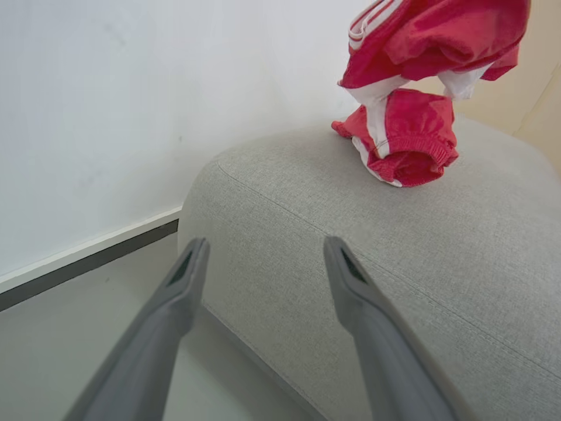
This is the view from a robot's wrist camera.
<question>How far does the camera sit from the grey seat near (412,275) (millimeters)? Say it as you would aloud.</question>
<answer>Two hundred eighty-seven millimetres</answer>
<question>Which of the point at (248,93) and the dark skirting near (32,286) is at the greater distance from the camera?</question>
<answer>The point at (248,93)</answer>
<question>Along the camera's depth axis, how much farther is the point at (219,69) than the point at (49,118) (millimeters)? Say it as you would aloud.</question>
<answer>Two hundred seventeen millimetres</answer>
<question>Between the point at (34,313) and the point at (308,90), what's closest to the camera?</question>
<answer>The point at (34,313)</answer>
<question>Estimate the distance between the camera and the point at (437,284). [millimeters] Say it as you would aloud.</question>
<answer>Two hundred eighty-one millimetres</answer>
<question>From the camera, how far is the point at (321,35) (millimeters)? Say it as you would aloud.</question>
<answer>Eight hundred forty-seven millimetres</answer>
